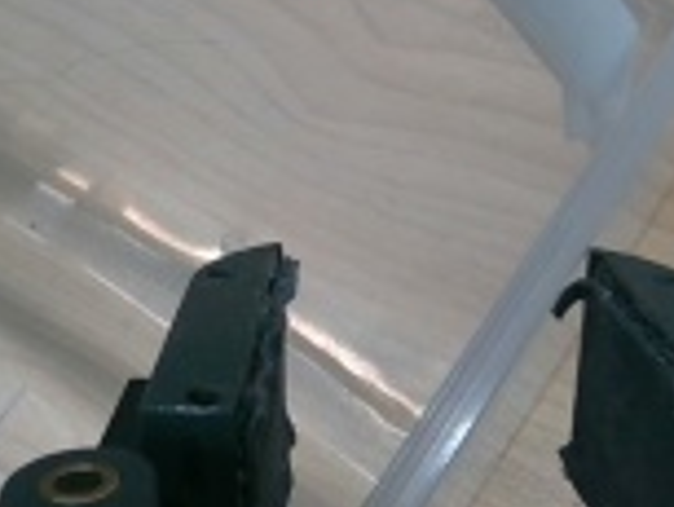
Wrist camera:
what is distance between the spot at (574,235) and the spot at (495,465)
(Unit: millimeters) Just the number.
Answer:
52
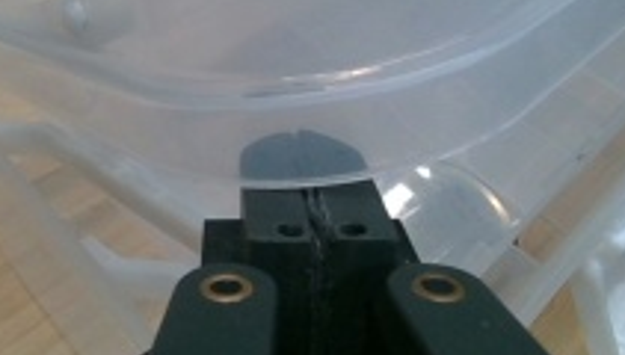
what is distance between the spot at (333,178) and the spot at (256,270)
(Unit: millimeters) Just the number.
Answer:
26
